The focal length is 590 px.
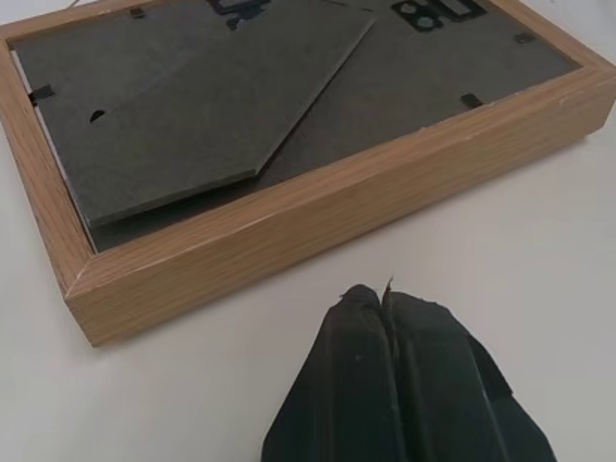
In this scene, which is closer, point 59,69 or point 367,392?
point 367,392

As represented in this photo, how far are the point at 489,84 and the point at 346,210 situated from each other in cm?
6.2

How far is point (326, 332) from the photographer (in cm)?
8.2

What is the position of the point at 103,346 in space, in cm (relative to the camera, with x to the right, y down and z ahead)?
(-5.2, 2.9, 14.9)

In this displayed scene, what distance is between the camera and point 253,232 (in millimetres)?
145

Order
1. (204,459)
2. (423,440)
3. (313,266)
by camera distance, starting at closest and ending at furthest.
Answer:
(423,440), (204,459), (313,266)

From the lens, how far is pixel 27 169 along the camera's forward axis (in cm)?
15.7

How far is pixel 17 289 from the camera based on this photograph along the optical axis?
0.162 m

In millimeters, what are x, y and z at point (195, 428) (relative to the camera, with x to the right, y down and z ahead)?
(-26, 46, 135)

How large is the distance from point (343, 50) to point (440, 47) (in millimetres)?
31

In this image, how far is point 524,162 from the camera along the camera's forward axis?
0.186m

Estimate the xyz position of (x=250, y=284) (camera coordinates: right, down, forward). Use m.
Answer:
(-0.015, 0.015, 0.160)

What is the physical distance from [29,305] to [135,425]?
4.8 centimetres

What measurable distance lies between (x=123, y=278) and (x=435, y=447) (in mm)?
95

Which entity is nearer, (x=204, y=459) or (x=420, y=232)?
(x=204, y=459)

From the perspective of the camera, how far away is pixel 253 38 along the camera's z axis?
0.638 feet

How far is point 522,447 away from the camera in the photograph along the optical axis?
63 mm

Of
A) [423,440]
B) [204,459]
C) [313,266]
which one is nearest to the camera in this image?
[423,440]

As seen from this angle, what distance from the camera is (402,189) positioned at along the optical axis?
0.163 meters

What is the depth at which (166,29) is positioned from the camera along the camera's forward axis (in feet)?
0.663

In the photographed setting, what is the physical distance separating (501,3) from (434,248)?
100mm

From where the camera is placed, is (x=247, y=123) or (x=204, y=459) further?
(x=247, y=123)

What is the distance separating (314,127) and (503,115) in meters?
0.054
